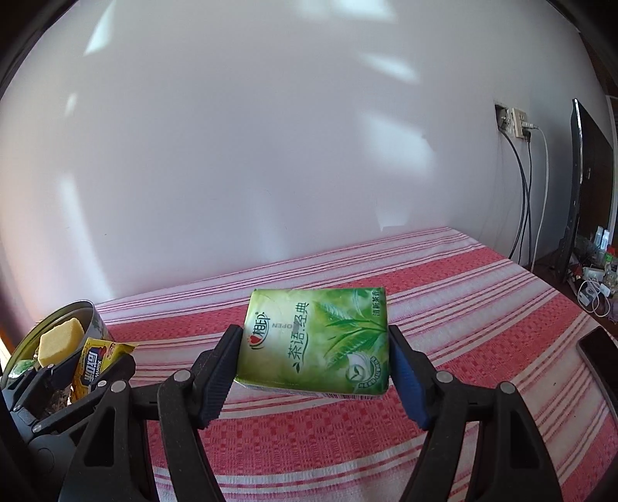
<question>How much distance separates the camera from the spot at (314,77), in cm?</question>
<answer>26.3</answer>
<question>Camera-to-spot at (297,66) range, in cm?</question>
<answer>25.2</answer>
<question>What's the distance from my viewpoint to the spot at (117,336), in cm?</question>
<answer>24.4</answer>
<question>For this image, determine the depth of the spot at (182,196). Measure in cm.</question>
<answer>30.1</answer>
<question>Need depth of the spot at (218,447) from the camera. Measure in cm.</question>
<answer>12.4</answer>
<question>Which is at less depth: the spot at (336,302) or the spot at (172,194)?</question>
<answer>spot at (336,302)</answer>
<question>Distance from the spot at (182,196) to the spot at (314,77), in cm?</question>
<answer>25.5</answer>
